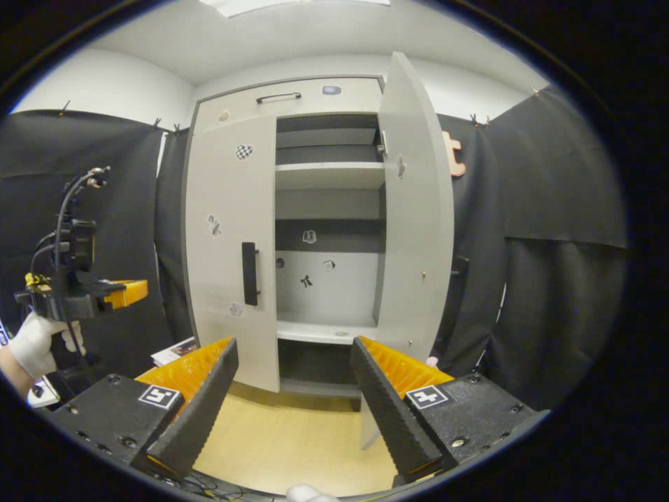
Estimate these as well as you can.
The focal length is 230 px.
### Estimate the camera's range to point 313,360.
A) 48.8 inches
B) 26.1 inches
B

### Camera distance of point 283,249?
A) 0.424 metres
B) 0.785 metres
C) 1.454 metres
B

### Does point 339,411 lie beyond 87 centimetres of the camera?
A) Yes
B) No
B

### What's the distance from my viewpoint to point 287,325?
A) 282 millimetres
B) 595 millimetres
B

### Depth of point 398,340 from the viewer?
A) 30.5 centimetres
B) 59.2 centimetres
A

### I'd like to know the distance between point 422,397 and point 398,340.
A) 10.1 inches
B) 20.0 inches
A

